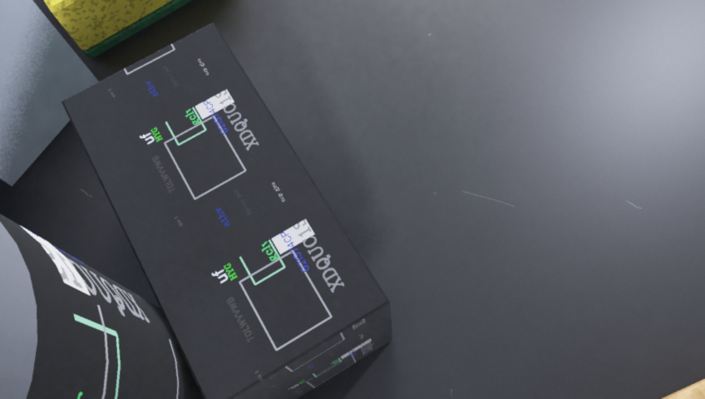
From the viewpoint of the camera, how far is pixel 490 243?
269 mm

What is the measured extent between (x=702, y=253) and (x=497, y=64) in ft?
0.396

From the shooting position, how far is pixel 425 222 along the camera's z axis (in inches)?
10.81

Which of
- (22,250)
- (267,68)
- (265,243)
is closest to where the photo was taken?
(22,250)

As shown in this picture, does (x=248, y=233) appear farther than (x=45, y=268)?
Yes

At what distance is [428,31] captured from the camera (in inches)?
12.21

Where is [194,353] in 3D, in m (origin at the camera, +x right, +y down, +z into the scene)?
(-0.047, 0.046, 0.190)

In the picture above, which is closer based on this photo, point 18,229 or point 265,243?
point 18,229

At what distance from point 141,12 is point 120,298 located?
192mm

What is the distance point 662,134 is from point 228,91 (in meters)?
0.190

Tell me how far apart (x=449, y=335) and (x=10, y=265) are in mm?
180

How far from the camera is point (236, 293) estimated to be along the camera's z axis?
0.195 m

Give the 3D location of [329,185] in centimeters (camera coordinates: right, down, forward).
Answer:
(-1.0, -0.6, 28.4)

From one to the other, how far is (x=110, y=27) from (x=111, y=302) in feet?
0.640

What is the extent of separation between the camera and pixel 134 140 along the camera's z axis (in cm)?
21.8

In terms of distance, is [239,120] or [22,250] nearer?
[22,250]

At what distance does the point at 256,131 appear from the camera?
0.215 meters

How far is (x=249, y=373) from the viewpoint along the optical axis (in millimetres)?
186

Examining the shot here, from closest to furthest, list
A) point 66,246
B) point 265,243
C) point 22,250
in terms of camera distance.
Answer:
point 22,250
point 265,243
point 66,246

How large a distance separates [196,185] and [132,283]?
8.7 centimetres

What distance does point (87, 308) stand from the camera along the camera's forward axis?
138 mm

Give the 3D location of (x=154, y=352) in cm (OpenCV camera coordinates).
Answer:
(-5.3, 4.1, 17.1)

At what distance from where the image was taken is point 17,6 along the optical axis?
9.77 inches
